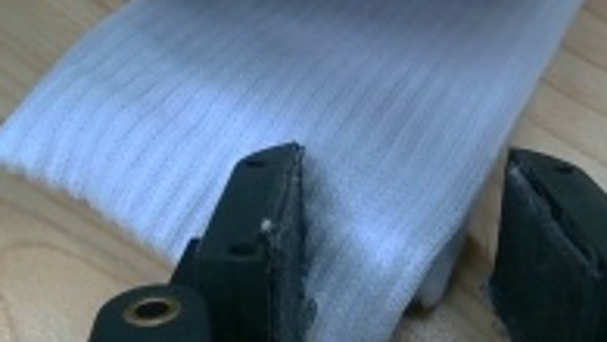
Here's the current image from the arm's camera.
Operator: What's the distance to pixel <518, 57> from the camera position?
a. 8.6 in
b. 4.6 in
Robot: b
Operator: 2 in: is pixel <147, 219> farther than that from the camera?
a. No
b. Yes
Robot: b
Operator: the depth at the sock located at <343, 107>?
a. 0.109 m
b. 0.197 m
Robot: a
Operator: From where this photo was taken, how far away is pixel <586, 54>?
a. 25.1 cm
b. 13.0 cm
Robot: b
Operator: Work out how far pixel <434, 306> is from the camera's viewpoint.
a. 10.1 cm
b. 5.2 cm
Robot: a
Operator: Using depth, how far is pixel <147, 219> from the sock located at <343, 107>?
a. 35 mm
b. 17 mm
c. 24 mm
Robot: a
